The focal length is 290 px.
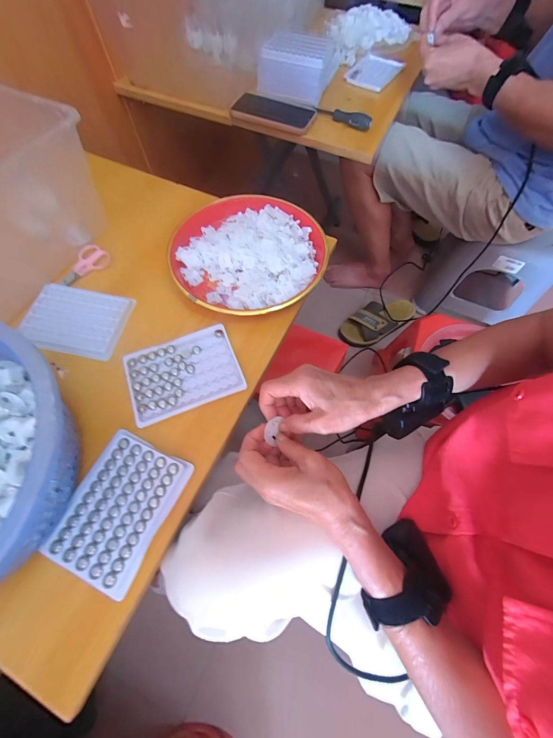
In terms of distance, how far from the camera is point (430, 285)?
102.0 centimetres

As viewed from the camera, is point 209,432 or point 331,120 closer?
point 209,432

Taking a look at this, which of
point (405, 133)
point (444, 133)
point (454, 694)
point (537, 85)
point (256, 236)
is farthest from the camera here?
point (444, 133)

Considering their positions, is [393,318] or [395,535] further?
[393,318]

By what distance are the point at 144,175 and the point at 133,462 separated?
473 millimetres

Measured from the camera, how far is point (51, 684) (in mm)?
247

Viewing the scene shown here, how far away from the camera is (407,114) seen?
28.39 inches

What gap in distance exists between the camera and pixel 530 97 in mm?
503

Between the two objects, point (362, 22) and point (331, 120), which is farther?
point (362, 22)

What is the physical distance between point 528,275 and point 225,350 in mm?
840

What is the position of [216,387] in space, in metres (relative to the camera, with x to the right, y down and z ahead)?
(-0.072, 0.022, 0.352)

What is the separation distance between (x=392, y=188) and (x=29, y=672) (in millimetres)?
970

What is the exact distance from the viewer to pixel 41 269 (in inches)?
19.74

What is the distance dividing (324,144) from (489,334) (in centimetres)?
48.3

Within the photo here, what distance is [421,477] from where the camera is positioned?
33.8 centimetres

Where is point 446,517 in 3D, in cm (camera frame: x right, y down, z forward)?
(16.5, 14.4, 28.5)

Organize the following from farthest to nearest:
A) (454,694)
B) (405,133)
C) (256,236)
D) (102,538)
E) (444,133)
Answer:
(444,133), (405,133), (256,236), (102,538), (454,694)

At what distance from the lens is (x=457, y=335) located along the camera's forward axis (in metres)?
0.637

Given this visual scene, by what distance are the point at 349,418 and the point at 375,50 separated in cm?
88.8

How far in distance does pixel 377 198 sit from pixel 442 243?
0.462m

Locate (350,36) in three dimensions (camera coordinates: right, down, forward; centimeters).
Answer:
(16.9, -76.0, 67.3)

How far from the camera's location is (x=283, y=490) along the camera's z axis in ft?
0.865

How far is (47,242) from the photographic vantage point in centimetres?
46.8
